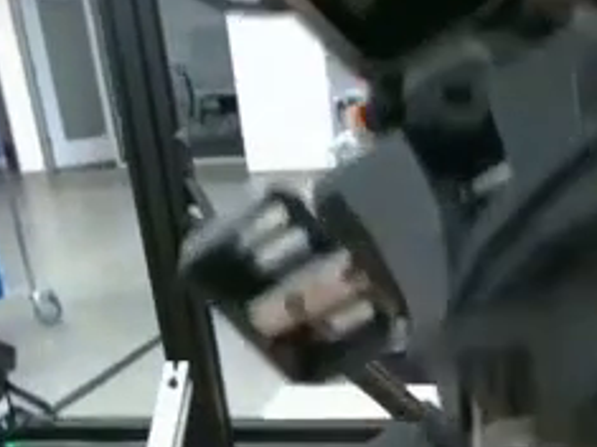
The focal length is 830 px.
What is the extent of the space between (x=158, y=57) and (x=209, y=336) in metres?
0.222

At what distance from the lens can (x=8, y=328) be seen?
3.881m

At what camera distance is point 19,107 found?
5.152 meters

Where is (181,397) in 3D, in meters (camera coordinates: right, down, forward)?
(-0.092, 0.143, 0.695)

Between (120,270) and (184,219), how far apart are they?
4.021 metres

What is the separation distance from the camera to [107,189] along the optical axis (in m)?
5.670

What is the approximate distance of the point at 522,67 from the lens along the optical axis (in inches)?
6.71

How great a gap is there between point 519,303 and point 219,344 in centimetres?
64.0

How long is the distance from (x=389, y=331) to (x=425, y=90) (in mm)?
75

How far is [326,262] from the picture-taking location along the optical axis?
0.230 metres

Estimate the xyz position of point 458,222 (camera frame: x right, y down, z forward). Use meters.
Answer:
(0.034, 0.000, 0.170)

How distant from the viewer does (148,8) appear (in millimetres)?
662

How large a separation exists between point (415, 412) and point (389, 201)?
0.505 m

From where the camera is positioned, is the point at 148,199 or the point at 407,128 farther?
the point at 148,199

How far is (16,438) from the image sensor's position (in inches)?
31.82

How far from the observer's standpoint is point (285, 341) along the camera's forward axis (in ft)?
0.779

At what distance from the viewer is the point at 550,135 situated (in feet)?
0.518

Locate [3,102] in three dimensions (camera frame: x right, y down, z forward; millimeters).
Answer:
(-1572, -646, 5100)

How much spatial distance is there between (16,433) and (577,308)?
0.761 metres
